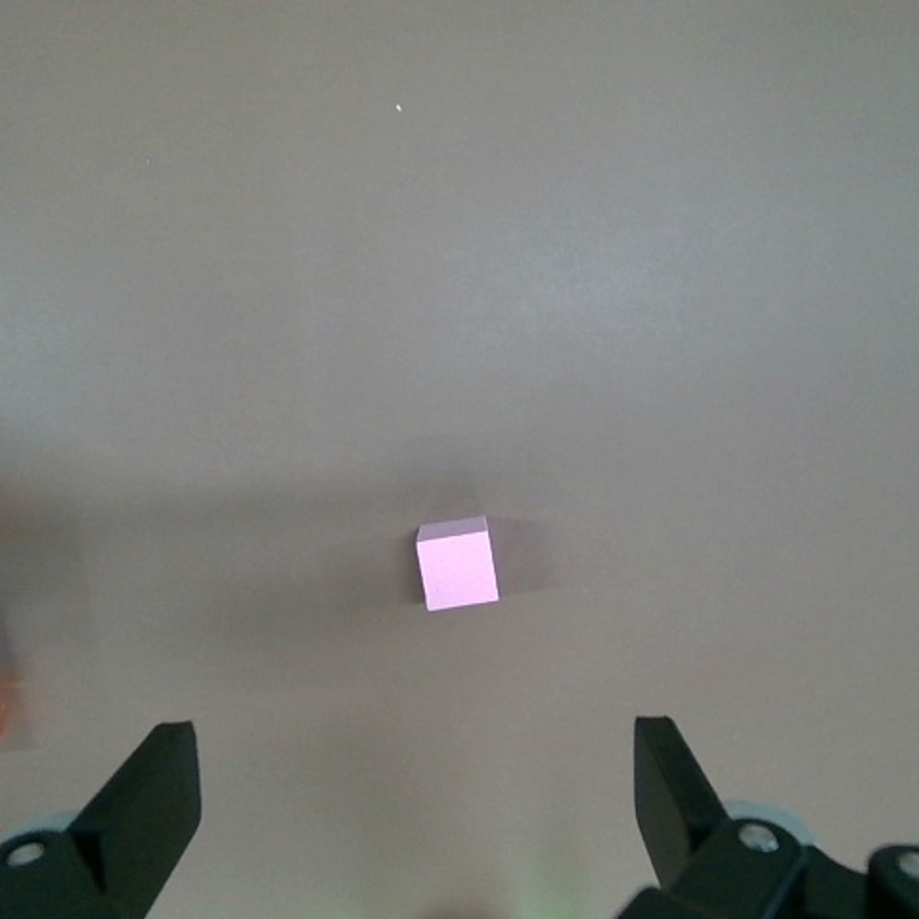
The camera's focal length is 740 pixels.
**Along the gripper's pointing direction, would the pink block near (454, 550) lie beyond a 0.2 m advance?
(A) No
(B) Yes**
(B)

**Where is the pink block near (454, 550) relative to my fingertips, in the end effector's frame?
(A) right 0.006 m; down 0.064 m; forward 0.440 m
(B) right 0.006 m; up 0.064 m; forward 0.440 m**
(A)

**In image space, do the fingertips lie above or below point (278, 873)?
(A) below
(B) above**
(B)

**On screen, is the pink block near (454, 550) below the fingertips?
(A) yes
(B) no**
(B)

